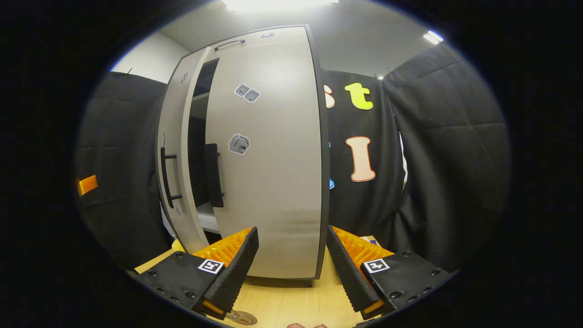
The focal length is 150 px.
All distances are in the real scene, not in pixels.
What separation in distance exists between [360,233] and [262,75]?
1.12m

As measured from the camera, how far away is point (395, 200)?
2.646 ft

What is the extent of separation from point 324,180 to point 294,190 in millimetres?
69

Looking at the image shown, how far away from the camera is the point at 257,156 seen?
285 mm

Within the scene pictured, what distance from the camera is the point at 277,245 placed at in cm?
32.0

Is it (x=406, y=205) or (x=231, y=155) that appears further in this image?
(x=406, y=205)

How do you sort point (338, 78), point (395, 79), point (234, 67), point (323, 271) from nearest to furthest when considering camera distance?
point (234, 67)
point (323, 271)
point (395, 79)
point (338, 78)

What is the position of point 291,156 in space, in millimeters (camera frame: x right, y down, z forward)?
(-2, -25, 292)

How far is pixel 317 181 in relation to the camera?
30.4cm

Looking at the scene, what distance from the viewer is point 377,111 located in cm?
85.8

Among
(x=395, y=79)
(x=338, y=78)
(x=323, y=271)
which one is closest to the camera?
(x=323, y=271)

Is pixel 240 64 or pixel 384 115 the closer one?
pixel 240 64

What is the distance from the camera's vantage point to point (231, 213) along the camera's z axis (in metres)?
0.30

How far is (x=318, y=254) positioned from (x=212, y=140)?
1.384 feet

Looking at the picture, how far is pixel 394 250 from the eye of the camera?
2.231ft

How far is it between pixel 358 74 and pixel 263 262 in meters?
1.47

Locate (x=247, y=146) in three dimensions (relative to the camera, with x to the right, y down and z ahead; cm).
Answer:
(-9.2, -4.8, 28.1)

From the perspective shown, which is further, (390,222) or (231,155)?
(390,222)

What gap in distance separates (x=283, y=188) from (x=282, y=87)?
0.827 feet

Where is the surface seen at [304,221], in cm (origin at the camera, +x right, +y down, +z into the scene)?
(2.7, 14.2, 31.3)

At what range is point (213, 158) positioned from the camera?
0.25 metres

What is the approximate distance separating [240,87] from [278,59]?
13.1cm

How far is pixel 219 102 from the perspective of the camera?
0.26m
